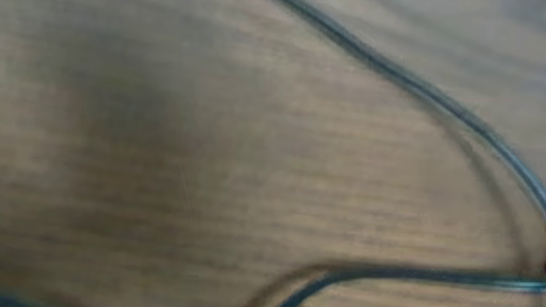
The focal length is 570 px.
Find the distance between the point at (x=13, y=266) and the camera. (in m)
Approximately 0.175 m

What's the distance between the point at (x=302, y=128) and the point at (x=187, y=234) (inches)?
Approximately 2.8 in

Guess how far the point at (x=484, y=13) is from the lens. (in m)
Approximately 0.321 m

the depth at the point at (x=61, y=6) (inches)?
Approximately 8.6 in

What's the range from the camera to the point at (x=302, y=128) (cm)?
Approximately 24.5 cm

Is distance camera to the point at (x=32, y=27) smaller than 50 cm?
Yes

